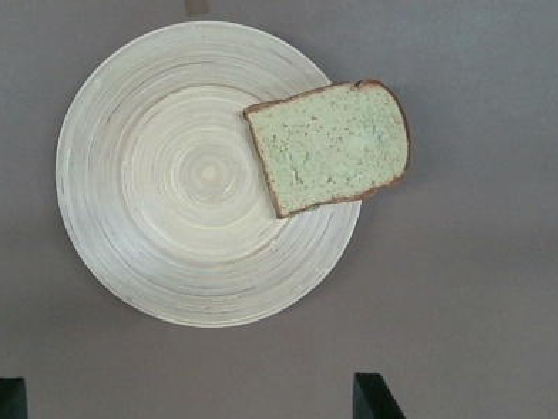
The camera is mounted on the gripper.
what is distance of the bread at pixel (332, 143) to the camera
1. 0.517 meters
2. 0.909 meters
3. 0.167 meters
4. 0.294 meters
1
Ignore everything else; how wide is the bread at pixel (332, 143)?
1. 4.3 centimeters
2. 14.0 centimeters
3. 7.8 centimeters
2
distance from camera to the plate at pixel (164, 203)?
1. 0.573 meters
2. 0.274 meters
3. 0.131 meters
1
